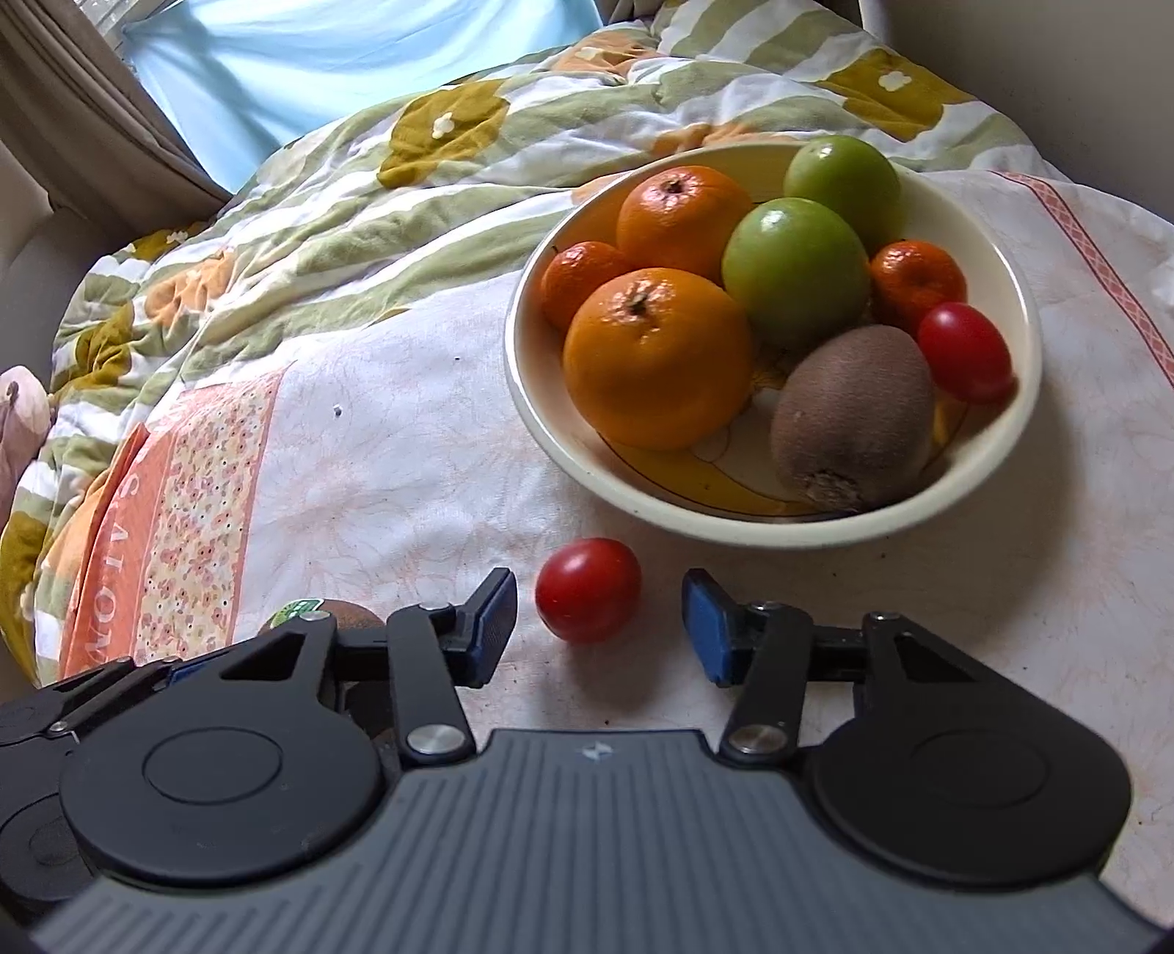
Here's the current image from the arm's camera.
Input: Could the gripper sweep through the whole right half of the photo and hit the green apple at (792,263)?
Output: yes
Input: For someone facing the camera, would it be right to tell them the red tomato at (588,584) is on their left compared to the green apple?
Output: no
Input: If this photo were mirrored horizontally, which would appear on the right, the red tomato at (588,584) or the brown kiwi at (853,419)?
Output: the red tomato
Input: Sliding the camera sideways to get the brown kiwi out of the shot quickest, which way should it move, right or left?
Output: left
